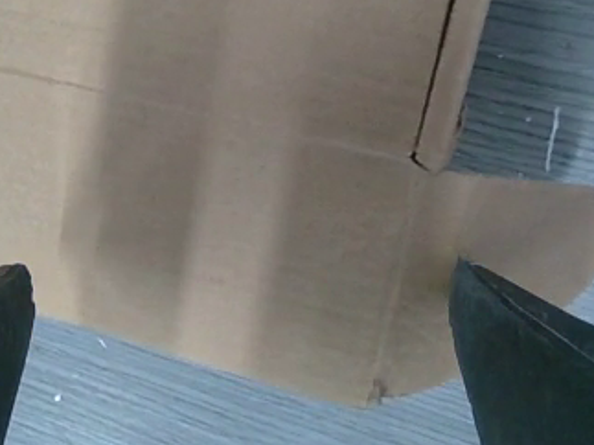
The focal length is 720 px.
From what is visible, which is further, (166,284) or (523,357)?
(166,284)

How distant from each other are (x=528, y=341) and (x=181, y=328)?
8.0 centimetres

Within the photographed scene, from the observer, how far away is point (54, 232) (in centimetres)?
16.2

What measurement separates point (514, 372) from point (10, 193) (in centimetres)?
11.3

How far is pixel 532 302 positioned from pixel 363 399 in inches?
1.97

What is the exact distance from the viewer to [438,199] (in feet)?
0.472

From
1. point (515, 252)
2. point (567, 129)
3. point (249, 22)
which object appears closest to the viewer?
point (249, 22)

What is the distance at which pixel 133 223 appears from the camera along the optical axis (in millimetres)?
157

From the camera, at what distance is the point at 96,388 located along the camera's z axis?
0.256 meters

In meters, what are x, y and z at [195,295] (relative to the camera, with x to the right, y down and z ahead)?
(-0.022, 0.016, 0.159)

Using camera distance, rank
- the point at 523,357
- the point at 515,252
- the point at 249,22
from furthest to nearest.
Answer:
the point at 515,252
the point at 249,22
the point at 523,357

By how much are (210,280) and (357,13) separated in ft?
0.210

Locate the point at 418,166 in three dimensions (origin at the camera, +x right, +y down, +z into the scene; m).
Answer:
(0.023, -0.011, 0.138)

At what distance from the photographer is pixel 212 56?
0.141 meters

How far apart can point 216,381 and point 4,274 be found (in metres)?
0.120

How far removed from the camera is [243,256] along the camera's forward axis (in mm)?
153

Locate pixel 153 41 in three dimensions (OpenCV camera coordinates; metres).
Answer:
(-0.029, -0.036, 0.142)

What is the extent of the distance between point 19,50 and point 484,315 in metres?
0.108

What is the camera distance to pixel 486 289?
130 millimetres

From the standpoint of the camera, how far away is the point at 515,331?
4.56 inches

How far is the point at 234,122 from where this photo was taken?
14.4 centimetres

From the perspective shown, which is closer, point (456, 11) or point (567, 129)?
point (456, 11)

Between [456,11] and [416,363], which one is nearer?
[456,11]
